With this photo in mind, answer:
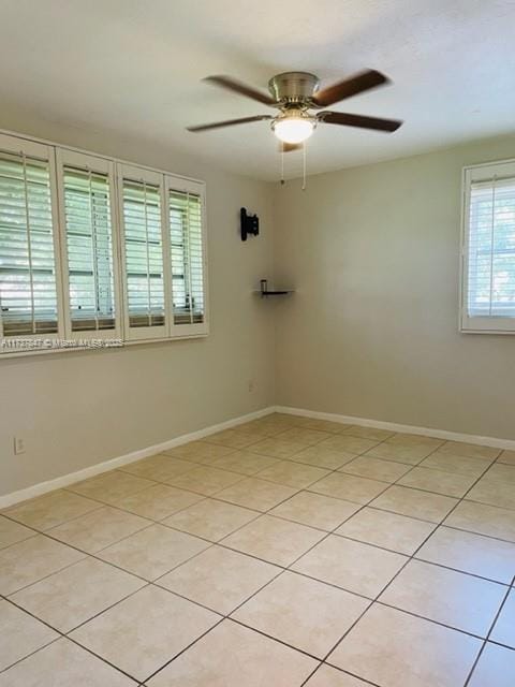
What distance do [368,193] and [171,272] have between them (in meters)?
1.95

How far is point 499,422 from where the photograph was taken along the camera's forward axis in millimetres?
3986

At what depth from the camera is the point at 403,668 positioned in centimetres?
167

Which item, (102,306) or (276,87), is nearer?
(276,87)

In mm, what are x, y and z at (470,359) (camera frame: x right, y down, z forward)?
(1748, 128, 4074)

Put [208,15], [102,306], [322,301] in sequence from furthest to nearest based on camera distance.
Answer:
[322,301], [102,306], [208,15]

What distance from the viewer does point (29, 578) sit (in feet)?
7.40

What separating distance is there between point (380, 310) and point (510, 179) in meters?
1.46

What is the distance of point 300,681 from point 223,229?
3.71 m

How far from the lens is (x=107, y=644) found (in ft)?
5.95

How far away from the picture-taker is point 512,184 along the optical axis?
3.74m

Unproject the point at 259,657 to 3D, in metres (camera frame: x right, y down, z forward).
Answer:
(0.01, 1.09, 1.73)

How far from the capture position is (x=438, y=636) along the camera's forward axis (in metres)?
1.83

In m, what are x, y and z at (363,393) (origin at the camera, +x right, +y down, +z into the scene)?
(1.00, 0.47, 4.72)

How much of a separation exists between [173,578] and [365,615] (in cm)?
85

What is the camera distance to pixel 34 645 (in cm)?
182

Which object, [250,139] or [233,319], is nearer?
[250,139]

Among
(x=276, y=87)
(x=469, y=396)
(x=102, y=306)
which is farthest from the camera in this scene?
(x=469, y=396)

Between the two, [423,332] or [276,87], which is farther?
[423,332]

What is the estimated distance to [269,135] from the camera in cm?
359

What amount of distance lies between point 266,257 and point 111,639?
3.91 metres

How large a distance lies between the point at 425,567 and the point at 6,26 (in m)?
3.02

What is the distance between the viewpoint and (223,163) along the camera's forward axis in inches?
172
